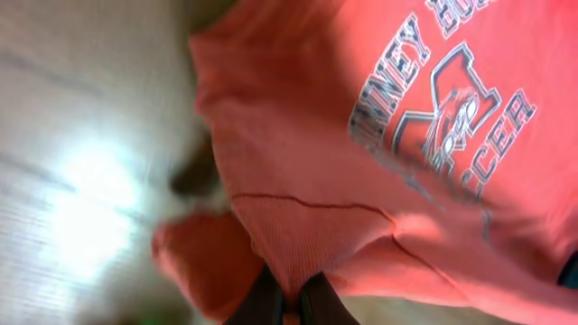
Which is nearest the camera out of pixel column 428, row 120 and pixel column 123, row 78?
Pixel column 123, row 78
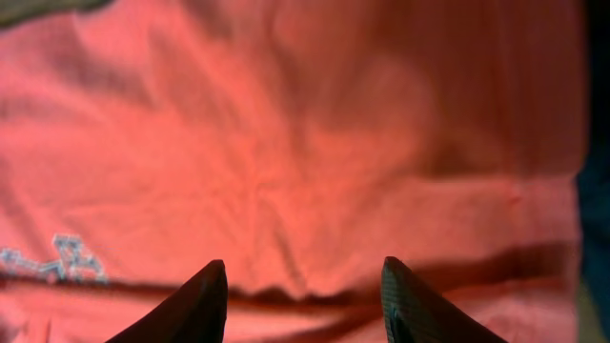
Which is nearest the camera out of pixel column 547, row 223 and pixel column 551, row 46?
Pixel column 551, row 46
